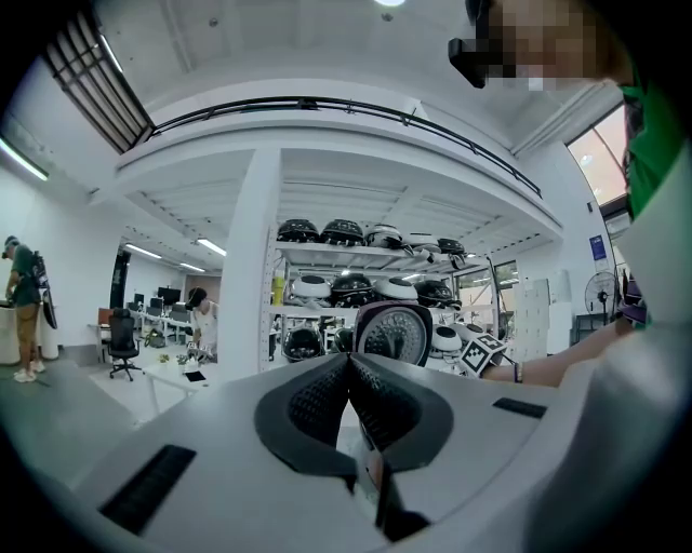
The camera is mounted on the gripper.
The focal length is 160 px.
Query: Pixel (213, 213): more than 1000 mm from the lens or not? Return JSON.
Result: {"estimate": true}
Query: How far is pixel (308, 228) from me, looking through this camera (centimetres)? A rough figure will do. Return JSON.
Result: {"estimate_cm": 112}
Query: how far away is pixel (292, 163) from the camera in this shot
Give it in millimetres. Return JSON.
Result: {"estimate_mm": 1235}
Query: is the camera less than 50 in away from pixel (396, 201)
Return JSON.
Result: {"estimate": false}
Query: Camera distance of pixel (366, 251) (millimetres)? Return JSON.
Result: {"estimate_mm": 1124}
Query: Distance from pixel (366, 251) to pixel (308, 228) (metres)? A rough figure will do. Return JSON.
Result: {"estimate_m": 0.44}
